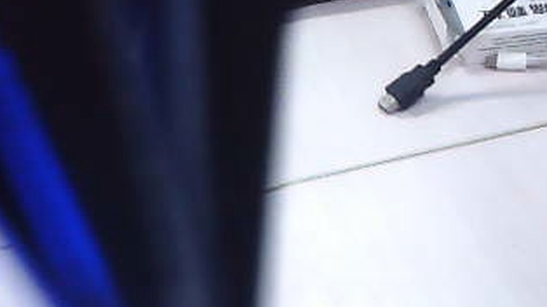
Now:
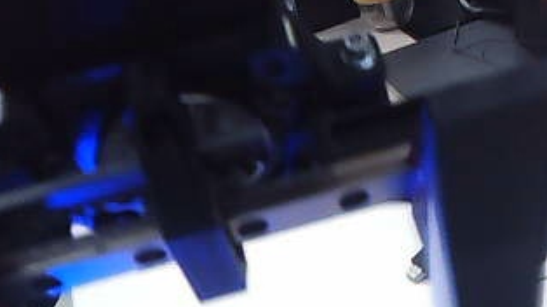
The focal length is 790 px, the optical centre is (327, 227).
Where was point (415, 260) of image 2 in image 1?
[390, 89]
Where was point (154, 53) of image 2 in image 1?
out of view
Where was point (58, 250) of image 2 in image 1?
moved
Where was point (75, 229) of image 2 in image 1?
out of view
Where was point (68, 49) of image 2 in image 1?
out of view
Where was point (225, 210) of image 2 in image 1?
moved
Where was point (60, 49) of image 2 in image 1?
moved
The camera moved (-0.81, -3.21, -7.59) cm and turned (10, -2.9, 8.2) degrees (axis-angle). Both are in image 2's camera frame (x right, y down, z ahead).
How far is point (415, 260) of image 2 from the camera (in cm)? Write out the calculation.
Match in image 1: (390, 89)
Lens distortion: small
With the camera's turn undone = (390, 89) rotated by (-10, 2.9, -8.2) degrees = (419, 217)
Parallax in y = 217 - 260 = -43 px
Pixels from centre = 217 - 227 = -10 px
Depth = (focal length * move down - pixels from centre * move ahead) / parallax = (790 * (-3.21) - (-10) * (-7.59)) / (-43) = (-2535.9 - 75.9) / (-43) = -2611.8 / (-43) = 60.7 cm
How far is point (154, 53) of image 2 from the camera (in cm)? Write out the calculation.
Match in image 1: out of view, so can't triangulate
Depth by eye: about 14.7 cm
